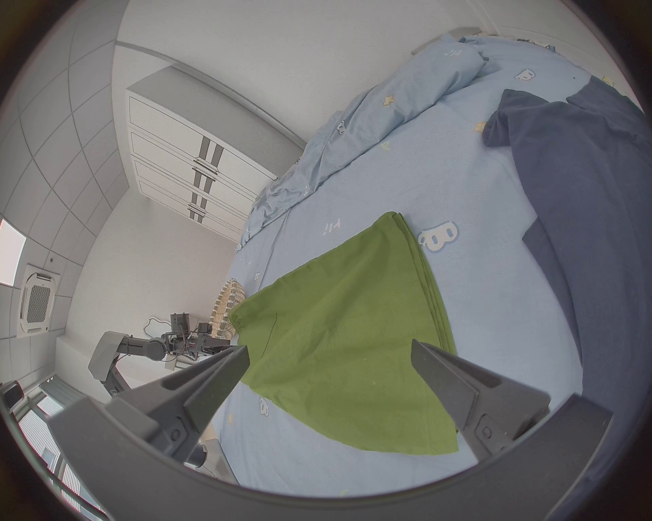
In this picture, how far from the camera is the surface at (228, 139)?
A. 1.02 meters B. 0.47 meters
A
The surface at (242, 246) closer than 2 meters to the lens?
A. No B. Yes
B
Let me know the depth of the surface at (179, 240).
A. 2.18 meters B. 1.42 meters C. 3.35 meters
A
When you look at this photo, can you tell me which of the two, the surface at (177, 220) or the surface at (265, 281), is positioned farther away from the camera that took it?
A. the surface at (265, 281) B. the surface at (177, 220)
B
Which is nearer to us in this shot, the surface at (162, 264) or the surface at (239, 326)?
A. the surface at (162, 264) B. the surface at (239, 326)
B
